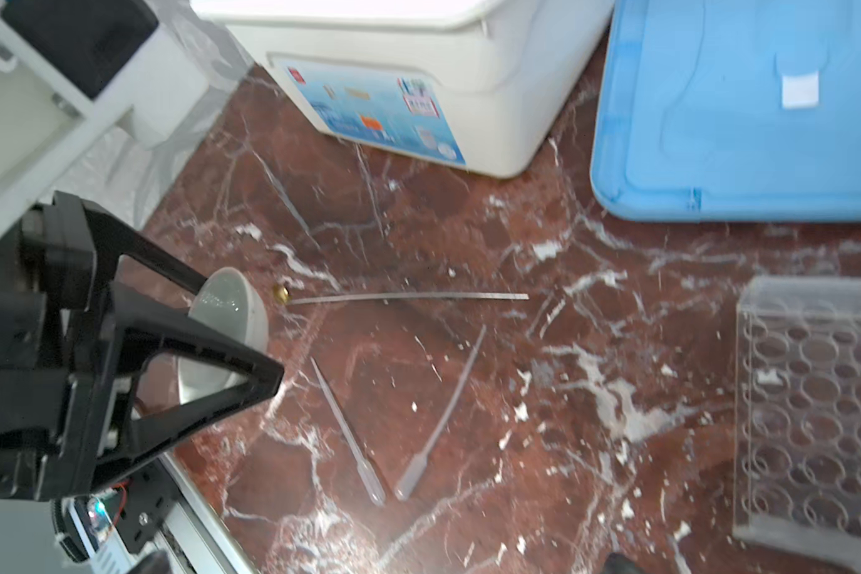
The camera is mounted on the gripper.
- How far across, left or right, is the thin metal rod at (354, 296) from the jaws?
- 0.7 inches to the left.
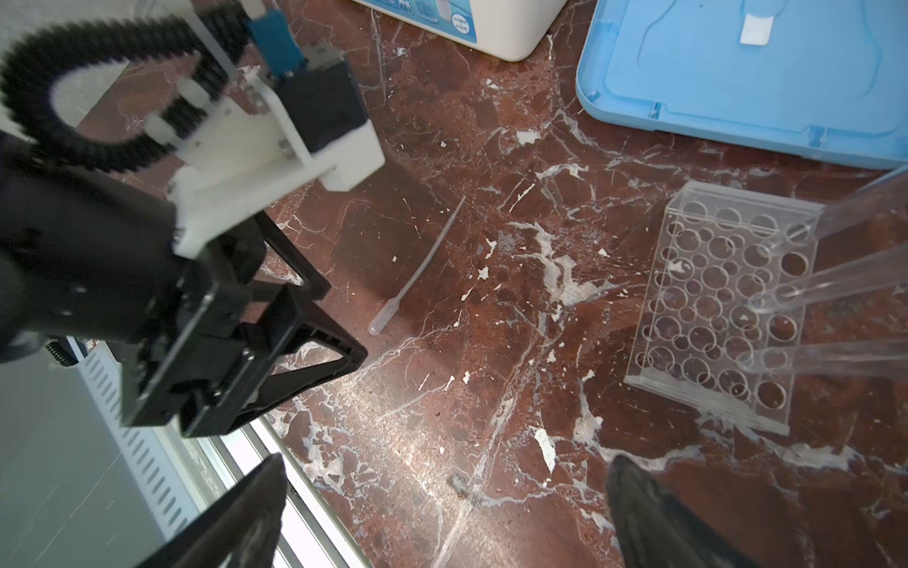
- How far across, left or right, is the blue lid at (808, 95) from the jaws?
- 10.8 inches to the right.
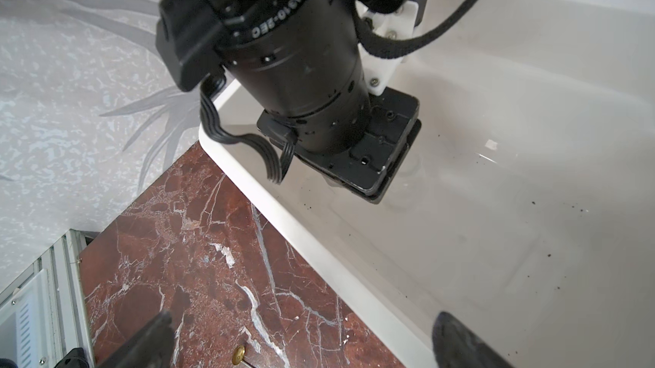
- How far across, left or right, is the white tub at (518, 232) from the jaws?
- 9.0 inches to the right.
